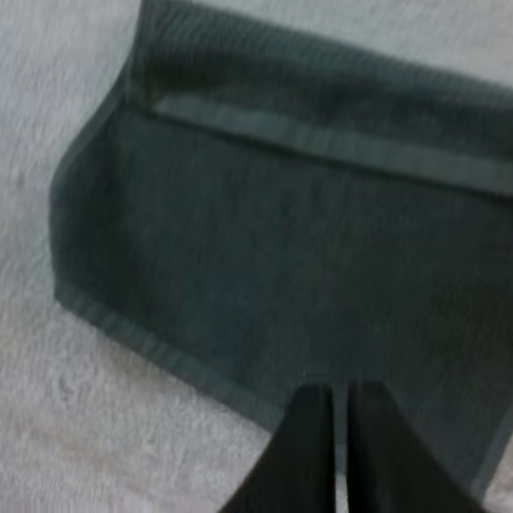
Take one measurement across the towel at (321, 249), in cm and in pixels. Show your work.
Real size: about 21.1 cm
Endpoints: (264, 426), (383, 58)
Size in pixels = sqrt((383 - 264)^2 + (426 - 58)^2) = 387 px
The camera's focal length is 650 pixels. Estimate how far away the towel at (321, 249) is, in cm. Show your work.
Depth = focal length * real size / size in pixels = 650 * 21.1 / 387 = 35.4 cm
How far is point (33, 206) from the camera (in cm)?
39.7
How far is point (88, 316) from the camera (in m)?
0.38
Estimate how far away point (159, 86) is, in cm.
38.6
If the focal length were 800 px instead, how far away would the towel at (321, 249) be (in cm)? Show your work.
Depth = focal length * real size / size in pixels = 800 * 21.1 / 387 = 43.6 cm
